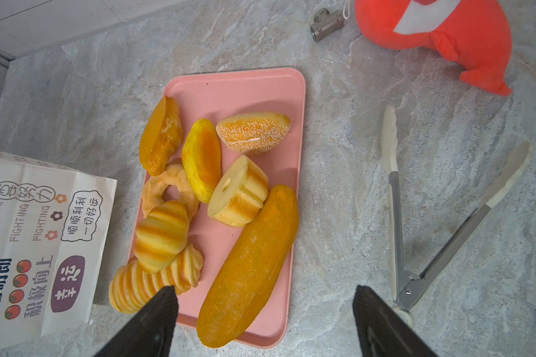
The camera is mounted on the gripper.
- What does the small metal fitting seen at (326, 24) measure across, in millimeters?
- Somewhere near 55 millimeters.
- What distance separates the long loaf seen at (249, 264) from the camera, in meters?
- Estimated at 0.277 meters.
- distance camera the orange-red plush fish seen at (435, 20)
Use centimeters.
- Maybe 27.1 centimeters.
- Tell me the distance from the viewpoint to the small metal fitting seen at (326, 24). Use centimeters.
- Somewhere near 35.9 centimeters.
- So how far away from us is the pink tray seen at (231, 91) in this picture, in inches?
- About 15.8 inches from the camera.
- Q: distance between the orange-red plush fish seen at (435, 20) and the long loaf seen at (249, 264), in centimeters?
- 35.1 centimeters
